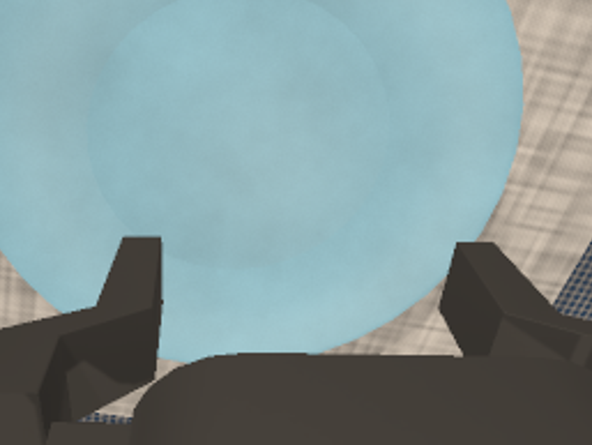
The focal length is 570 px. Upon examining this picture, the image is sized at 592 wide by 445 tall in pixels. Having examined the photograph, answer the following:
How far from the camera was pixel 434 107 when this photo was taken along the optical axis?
24.5 cm

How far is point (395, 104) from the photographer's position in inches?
9.73

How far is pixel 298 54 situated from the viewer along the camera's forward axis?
0.230 meters

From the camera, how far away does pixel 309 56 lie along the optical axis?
0.231 metres

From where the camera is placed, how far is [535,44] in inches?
9.81

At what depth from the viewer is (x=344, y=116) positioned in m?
0.247

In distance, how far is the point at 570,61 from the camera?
255 mm
